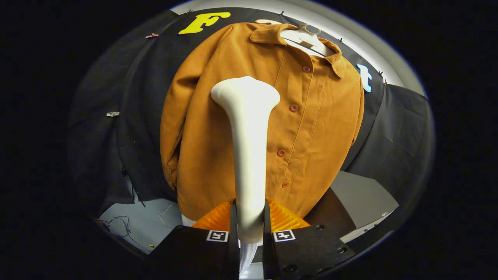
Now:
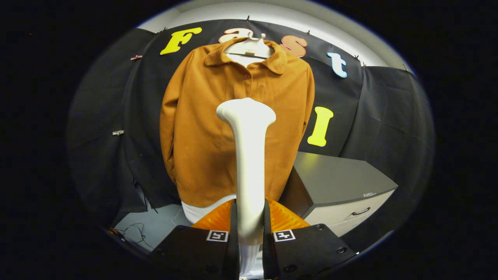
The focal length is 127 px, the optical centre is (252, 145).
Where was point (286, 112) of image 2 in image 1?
[339, 124]
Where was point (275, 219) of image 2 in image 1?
on the gripper
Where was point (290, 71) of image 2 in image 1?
[348, 77]
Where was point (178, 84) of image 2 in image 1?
[203, 57]
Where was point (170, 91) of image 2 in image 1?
[190, 65]
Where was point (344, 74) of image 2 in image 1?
[369, 89]
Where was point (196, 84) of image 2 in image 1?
[233, 61]
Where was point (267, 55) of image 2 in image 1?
[324, 53]
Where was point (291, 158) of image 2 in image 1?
[331, 177]
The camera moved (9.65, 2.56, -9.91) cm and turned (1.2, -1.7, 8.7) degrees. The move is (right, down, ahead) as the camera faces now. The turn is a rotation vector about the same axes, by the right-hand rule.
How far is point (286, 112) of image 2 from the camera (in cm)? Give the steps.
In image 1: (339, 124)
Lens distortion: too large to triangulate
Estimated depth ≈ 32.1 cm
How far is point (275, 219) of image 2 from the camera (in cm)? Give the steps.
In image 1: it moves with the camera, so can't triangulate
Estimated depth ≈ 9.1 cm
